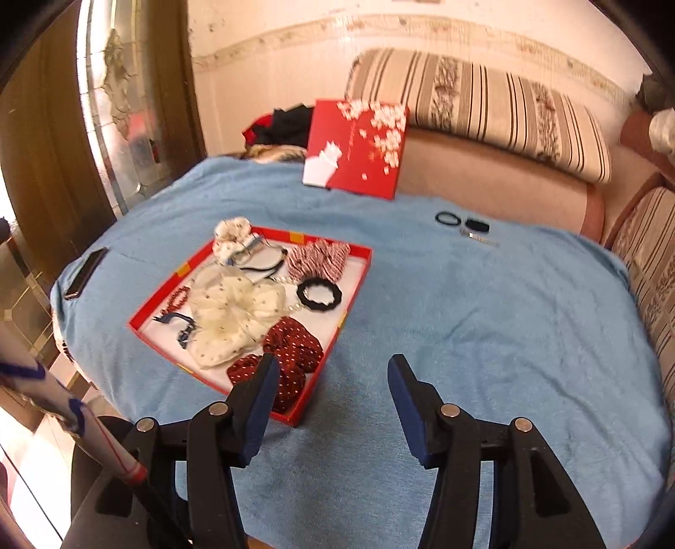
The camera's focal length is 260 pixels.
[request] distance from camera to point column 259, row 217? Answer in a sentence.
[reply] The camera sees point column 259, row 217 at a depth of 49.3 centimetres.
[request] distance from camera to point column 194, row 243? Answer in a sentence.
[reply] The camera sees point column 194, row 243 at a depth of 44.3 centimetres.
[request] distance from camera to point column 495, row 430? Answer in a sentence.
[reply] The camera sees point column 495, row 430 at a depth of 6.6 centimetres.
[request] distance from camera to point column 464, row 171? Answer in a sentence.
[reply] The camera sees point column 464, row 171 at a depth of 53.5 centimetres.
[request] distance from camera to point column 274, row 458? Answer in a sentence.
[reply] The camera sees point column 274, row 458 at a depth of 19.8 centimetres.
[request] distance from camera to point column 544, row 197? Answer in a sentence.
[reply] The camera sees point column 544, row 197 at a depth of 46.1 centimetres.
